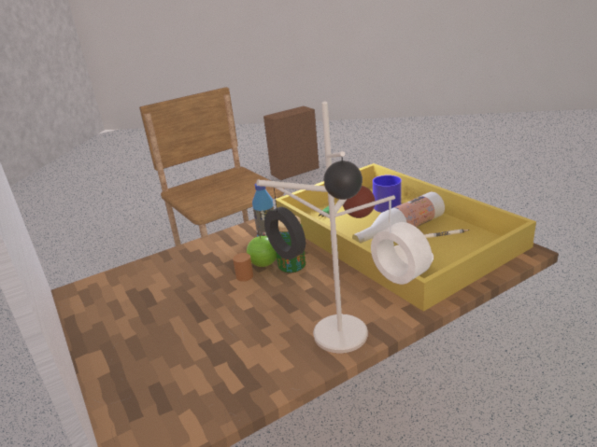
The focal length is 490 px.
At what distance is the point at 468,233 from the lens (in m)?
1.352

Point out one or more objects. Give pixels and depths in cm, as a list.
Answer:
- cylinder (243, 267): 123.2 cm
- ball (359, 201): 96.6 cm

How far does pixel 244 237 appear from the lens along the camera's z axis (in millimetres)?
1459

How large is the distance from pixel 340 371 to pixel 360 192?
1.143 ft

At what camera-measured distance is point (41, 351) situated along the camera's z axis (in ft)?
1.978

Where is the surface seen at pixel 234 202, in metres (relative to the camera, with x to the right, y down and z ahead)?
(-0.267, -0.090, 2.074)

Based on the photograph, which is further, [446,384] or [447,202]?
[446,384]

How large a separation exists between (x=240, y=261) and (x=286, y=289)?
0.134 m

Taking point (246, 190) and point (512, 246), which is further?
point (246, 190)

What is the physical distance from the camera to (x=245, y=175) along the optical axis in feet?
7.641

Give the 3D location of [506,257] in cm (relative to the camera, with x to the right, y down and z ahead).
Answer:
(51.1, 8.2, 120.9)

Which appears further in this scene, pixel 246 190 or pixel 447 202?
pixel 246 190

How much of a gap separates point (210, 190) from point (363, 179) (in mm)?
816

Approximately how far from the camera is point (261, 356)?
1.004 metres

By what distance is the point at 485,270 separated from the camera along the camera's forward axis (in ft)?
3.844

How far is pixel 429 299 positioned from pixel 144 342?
62.9 centimetres

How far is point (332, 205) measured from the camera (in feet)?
2.924

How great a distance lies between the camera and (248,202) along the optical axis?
2062 mm
